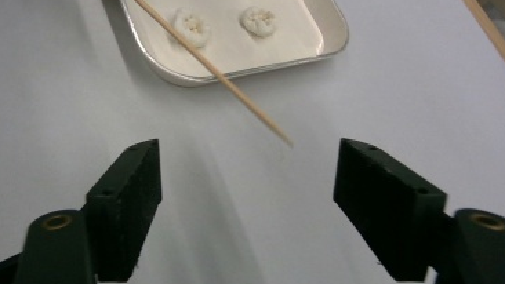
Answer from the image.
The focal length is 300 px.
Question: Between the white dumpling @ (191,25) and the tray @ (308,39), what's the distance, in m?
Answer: 0.091 meters.

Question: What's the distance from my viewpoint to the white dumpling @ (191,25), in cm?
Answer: 17.2 centimeters.

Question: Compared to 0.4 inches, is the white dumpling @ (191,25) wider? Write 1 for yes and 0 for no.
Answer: 1

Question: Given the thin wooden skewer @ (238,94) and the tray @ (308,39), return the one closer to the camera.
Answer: The thin wooden skewer.

